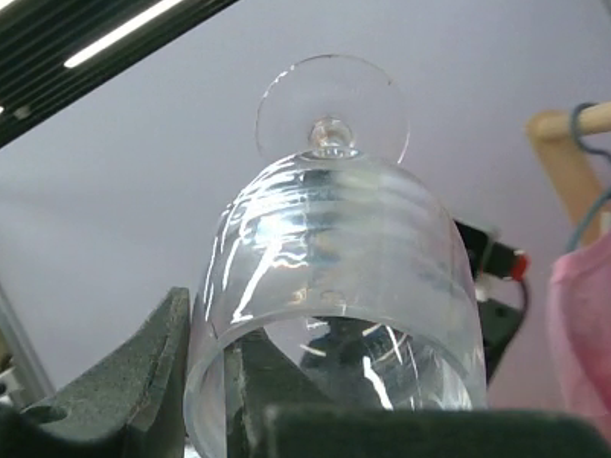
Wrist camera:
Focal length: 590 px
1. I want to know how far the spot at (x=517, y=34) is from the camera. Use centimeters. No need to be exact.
Maybe 86 cm.
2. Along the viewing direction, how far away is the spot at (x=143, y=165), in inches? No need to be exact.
Looks like 36 in.
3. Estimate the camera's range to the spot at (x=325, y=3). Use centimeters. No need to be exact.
Looks like 87 cm.
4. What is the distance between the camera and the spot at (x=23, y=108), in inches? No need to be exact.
142 in from the camera.
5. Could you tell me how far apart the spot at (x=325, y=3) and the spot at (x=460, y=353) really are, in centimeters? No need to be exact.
82 cm or so.
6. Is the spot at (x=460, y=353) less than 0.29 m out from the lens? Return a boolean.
True
